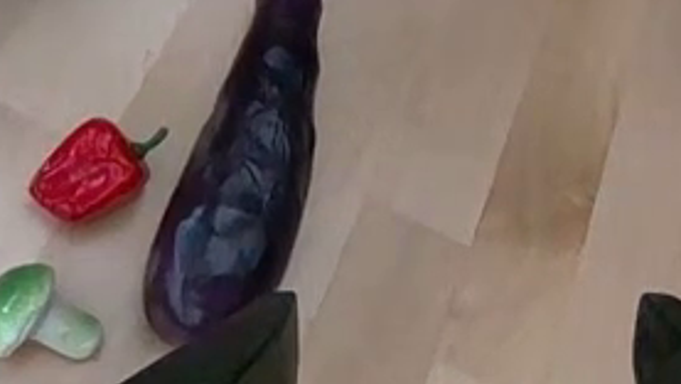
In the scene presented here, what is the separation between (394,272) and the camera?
30.5 cm

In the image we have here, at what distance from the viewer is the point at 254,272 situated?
0.837 ft

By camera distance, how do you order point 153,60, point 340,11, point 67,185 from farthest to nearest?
point 340,11
point 153,60
point 67,185

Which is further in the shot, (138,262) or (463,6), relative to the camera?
(463,6)

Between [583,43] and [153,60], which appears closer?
[153,60]

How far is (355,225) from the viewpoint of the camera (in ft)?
1.007

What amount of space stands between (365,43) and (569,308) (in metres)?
0.139

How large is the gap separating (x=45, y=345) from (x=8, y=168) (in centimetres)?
6.2

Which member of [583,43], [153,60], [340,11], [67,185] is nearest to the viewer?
[67,185]

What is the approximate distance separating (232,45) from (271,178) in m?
0.077

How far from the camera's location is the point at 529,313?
31.5 cm

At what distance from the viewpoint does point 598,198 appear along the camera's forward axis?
342mm

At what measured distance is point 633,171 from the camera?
0.352 metres

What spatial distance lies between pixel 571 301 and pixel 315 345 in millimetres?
110

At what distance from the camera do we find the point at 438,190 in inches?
12.65

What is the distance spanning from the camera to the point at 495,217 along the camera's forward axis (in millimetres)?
324

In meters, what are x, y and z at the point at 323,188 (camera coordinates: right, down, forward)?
(-0.006, -0.001, 0.308)

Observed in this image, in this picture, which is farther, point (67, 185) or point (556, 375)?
point (556, 375)

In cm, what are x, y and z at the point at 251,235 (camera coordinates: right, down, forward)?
(-2.8, 1.4, 25.6)

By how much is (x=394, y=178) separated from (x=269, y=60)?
0.071m

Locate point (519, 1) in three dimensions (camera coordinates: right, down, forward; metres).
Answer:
(0.084, -0.089, 0.364)

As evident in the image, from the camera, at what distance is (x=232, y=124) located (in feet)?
0.886

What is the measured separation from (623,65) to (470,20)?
0.080m
